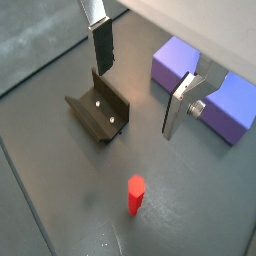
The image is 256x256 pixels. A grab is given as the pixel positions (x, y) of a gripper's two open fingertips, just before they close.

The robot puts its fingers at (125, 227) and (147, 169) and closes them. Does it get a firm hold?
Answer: Yes

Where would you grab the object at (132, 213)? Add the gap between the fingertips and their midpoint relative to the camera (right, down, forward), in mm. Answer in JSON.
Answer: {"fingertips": [[120, 191], [150, 199]], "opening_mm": 42, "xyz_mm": [14, 72, 220]}

